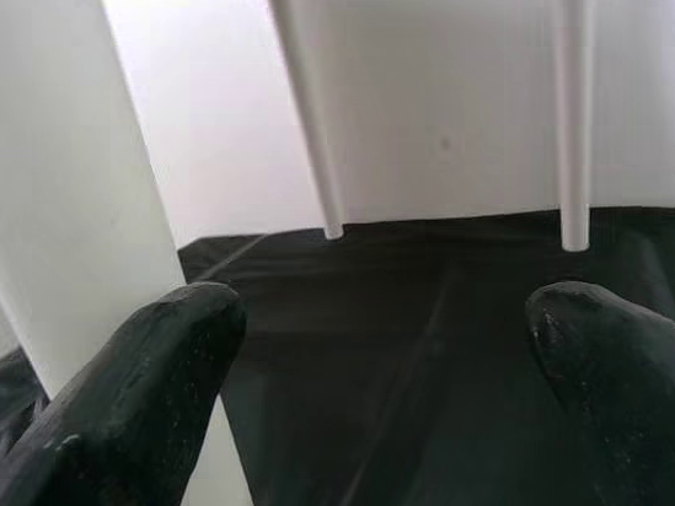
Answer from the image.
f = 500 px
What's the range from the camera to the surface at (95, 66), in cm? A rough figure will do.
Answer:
The surface at (95, 66) sits 9cm from the camera.
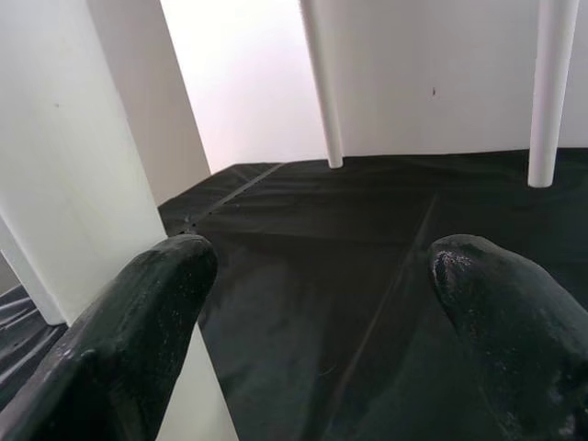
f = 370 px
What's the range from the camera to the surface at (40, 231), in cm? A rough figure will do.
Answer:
The surface at (40, 231) sits 8cm from the camera.
